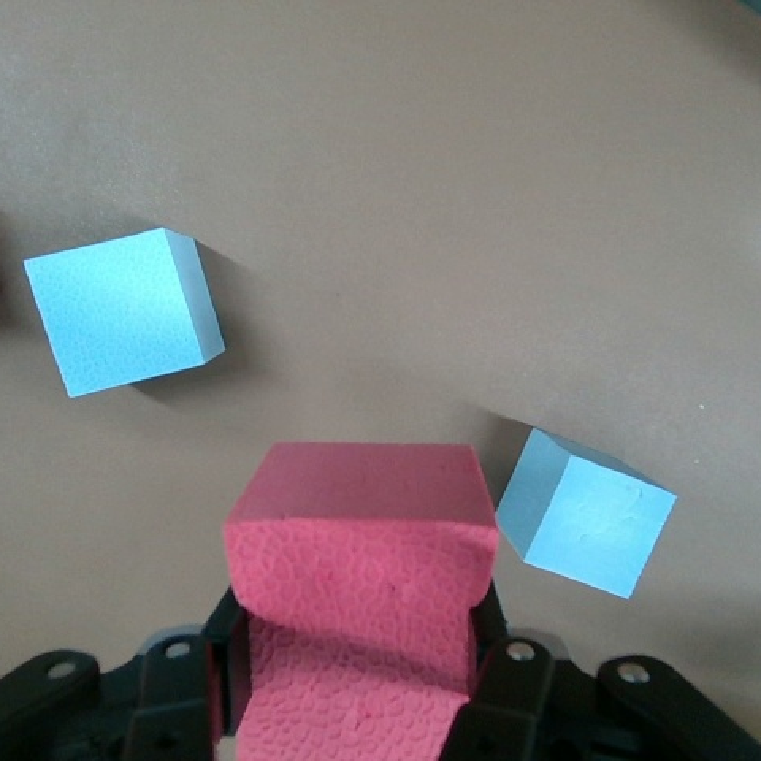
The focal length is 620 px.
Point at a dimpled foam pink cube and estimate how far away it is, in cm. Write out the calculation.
Location: (360, 546)
Edge pixels: (241, 602), (478, 602)
Span in the image = 478 − 241 = 237 px
True span ≈ 5.2 cm
Distance = focal length × true span ÷ span in the image = 620 × 5.2 ÷ 237 = 13.6 cm
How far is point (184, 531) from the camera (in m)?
0.339
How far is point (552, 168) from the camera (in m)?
0.331
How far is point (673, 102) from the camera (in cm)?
33.3
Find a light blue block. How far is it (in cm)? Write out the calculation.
Location: (124, 302)
Edge pixels: (46, 330), (207, 288)
Span in the image = √((207 − 46)² + (330 − 288)²) = 166 px
True span ≈ 7.4 cm
Distance = focal length × true span ÷ span in the image = 620 × 7.4 ÷ 166 = 27.6 cm
